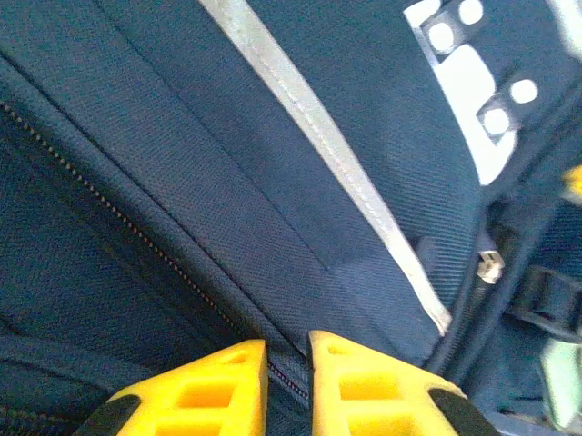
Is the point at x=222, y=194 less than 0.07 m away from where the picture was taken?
no
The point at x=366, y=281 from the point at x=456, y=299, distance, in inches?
They're about 2.4 in apart.
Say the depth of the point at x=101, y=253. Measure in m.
It's 0.090 m away.
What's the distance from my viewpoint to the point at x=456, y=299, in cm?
The point at x=456, y=299 sits about 16.6 cm away.
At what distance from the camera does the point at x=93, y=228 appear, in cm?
8.9 cm or so.
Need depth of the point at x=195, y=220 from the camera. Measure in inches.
The point at x=195, y=220 sits about 3.5 in away.
